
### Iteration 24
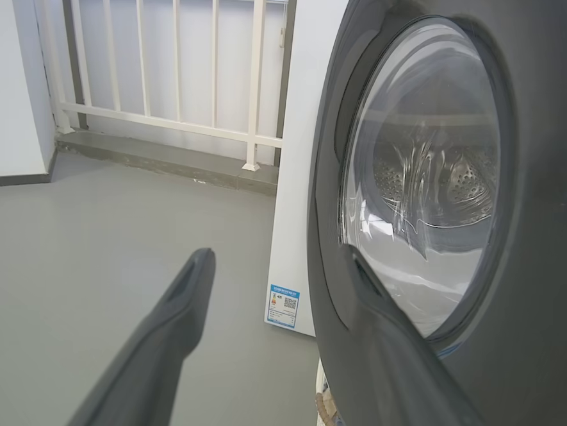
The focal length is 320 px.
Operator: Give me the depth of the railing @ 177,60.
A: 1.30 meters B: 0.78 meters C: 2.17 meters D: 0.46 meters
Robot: A
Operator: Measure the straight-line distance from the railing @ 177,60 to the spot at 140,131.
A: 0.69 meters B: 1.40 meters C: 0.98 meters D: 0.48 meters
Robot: D
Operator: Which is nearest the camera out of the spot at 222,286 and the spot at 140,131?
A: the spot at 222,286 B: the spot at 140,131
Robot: A

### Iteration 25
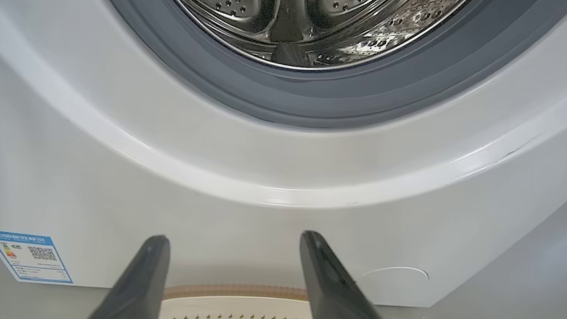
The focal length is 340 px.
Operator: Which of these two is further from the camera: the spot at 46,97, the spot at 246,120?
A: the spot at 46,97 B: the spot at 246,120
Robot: B
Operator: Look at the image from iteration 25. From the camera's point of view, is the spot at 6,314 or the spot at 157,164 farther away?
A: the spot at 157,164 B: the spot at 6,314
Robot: B
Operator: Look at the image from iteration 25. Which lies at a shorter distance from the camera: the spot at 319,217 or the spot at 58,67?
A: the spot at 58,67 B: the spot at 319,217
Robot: A
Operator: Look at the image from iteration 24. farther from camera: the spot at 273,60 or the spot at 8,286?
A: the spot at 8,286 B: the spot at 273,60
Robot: B
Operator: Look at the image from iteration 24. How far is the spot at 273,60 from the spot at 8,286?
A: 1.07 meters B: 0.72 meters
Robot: A
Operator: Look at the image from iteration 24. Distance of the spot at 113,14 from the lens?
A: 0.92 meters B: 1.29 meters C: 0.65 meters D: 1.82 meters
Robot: B
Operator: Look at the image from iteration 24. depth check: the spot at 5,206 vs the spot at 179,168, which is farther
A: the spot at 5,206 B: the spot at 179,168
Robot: B
